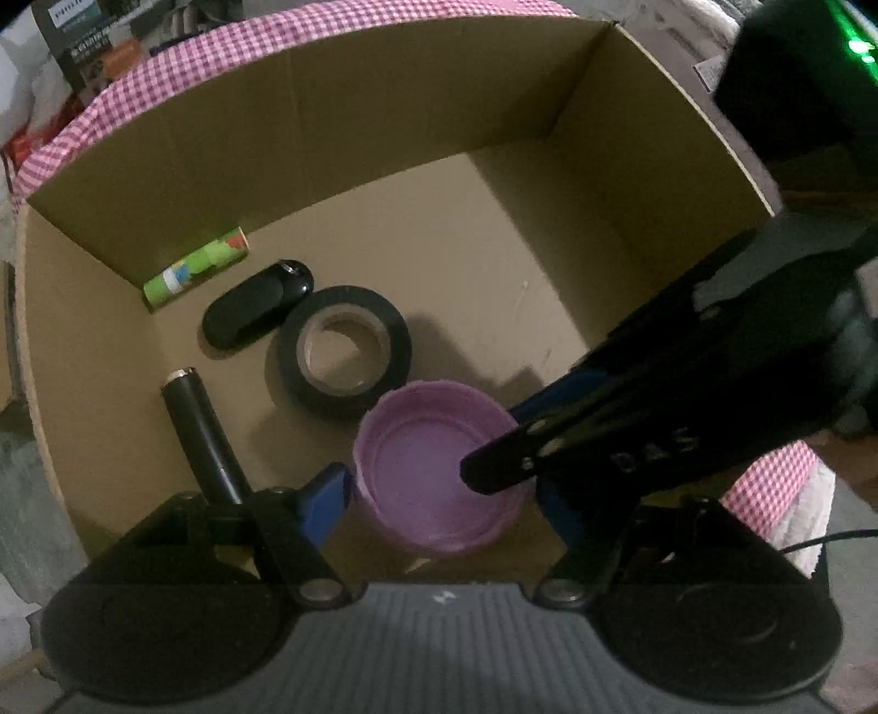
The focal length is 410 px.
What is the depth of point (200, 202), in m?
0.160
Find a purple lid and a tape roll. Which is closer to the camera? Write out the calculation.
Purple lid: pixel (412, 442), depth ≈ 15.5 cm
Tape roll: pixel (343, 303), depth ≈ 19.7 cm
Compare the depths: 15.5 < 19.7
Answer: purple lid
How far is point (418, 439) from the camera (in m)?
0.155
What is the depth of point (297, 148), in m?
0.167
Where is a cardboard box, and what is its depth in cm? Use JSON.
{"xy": [516, 179], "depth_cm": 24.5}
